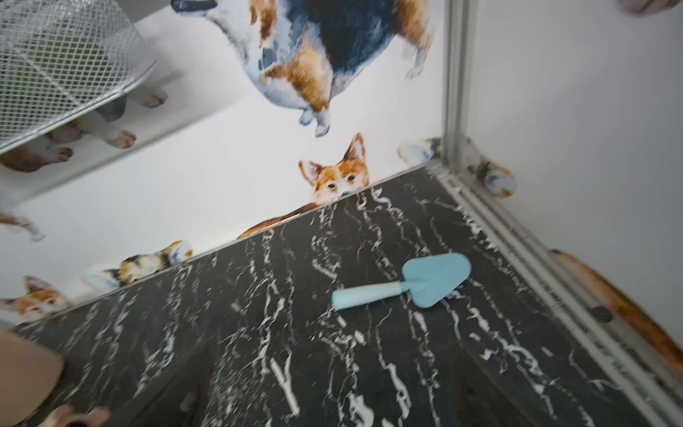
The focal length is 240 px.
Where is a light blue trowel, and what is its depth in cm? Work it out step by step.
Location: (432, 274)
Endpoints: (331, 296), (468, 275)
Size in pixels = √((468 - 331)² + (296 - 275)²) = 139 px
True size ≈ 19.2 cm
Depth = focal length × true size / size in pixels = 240 × 19.2 / 139 = 33.2 cm
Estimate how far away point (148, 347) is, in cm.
44.4
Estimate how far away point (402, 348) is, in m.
0.315
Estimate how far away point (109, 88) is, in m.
0.261
